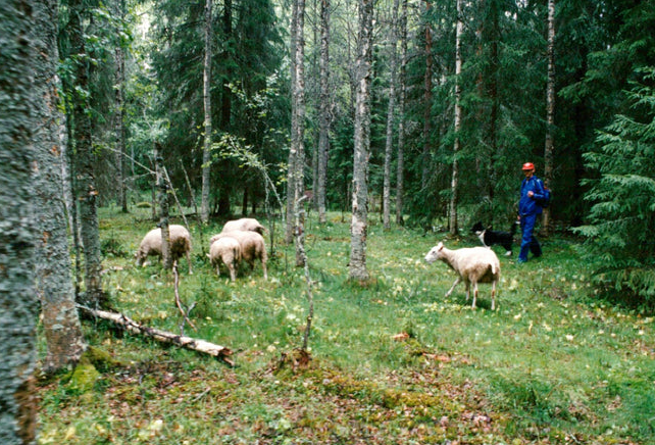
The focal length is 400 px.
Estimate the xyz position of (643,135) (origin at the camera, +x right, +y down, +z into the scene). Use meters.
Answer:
(7.20, -2.00, 8.95)

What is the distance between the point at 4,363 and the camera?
2265 millimetres

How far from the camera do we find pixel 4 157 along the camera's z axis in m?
2.23

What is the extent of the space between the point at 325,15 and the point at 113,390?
12.4 meters

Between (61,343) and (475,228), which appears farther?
(475,228)

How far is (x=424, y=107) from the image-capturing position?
71.4 ft

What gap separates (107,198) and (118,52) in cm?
914

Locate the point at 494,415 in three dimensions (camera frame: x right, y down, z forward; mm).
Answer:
(2115, 2445, 5091)

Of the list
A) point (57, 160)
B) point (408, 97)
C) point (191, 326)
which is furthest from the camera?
point (408, 97)

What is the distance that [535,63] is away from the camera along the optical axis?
18.3m

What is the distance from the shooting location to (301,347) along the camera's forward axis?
6614 mm

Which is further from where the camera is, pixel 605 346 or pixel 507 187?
pixel 507 187

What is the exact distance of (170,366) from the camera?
5874mm

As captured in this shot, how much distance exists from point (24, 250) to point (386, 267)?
11.2m

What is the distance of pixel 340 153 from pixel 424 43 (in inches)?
549

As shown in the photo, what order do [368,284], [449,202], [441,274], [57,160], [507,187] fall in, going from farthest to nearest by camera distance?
[449,202] > [507,187] > [441,274] > [368,284] > [57,160]

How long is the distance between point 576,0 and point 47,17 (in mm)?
14091

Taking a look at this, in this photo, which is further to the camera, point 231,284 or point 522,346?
point 231,284

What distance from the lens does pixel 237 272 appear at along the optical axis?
11619 mm

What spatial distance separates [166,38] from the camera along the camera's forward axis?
21010mm

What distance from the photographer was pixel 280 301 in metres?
9.06

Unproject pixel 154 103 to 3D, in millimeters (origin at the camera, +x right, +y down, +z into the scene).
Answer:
(-10528, -7261, 23926)

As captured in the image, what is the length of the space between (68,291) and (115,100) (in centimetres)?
1948
